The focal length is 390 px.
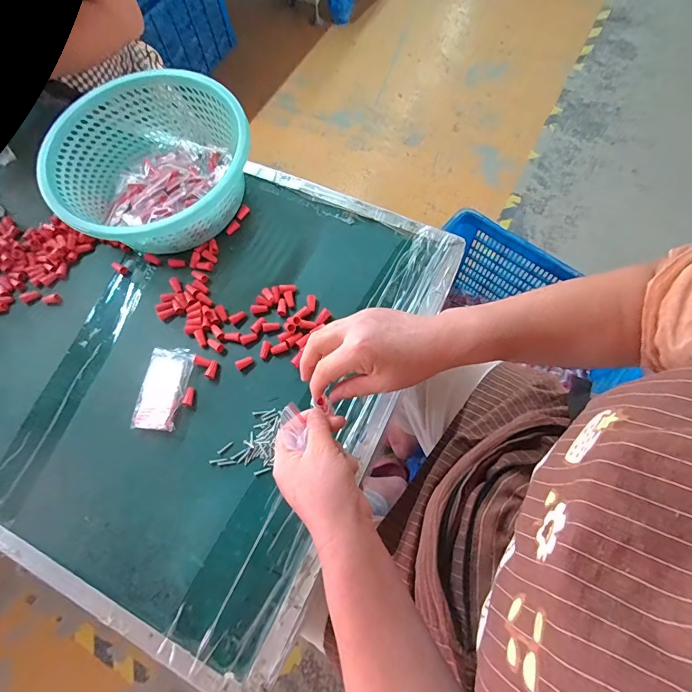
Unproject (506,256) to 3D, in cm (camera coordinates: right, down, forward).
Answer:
(45.6, -25.5, 111.5)

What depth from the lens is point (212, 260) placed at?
561 mm

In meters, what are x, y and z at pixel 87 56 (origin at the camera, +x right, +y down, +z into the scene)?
(-0.439, -0.492, 0.665)

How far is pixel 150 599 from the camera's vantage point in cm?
42.1

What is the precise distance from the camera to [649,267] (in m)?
0.34

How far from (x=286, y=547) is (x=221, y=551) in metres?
0.07

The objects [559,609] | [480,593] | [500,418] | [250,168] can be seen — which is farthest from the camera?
[250,168]

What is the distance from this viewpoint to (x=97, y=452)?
46.6 cm

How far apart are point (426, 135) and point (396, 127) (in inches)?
5.23

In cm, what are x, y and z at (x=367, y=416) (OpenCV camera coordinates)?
(2.6, 8.5, 47.1)

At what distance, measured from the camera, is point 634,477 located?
0.603 feet

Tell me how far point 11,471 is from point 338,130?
5.247ft

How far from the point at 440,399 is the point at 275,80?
2.00 metres

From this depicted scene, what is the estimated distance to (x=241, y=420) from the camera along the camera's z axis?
47.7cm

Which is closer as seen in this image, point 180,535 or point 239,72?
point 180,535

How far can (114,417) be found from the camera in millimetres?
481

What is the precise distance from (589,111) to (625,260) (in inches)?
27.31

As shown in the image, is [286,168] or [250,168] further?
[286,168]

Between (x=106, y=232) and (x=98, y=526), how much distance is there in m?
0.35

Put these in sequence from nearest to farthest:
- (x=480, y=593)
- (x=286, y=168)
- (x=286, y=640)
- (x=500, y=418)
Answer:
(x=480, y=593) < (x=286, y=640) < (x=500, y=418) < (x=286, y=168)

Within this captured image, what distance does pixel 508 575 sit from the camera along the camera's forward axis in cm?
23.2

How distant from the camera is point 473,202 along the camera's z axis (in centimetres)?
152.4

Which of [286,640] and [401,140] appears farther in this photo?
[401,140]
